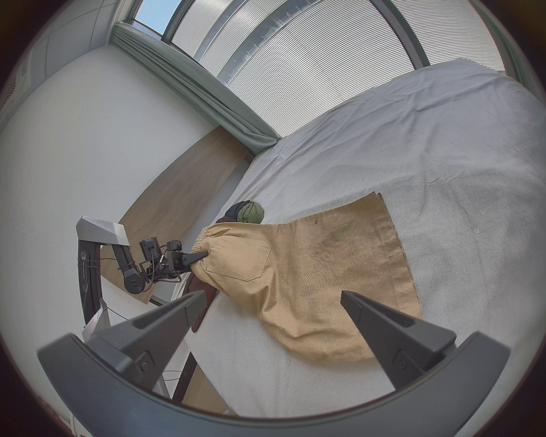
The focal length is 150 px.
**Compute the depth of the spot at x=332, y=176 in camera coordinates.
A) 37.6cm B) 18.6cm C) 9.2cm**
A

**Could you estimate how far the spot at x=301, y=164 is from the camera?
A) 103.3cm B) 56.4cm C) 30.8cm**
B

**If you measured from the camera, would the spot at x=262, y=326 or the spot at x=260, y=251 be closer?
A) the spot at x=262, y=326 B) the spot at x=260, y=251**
A

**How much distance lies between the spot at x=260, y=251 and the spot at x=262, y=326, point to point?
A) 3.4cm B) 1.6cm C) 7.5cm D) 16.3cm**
D

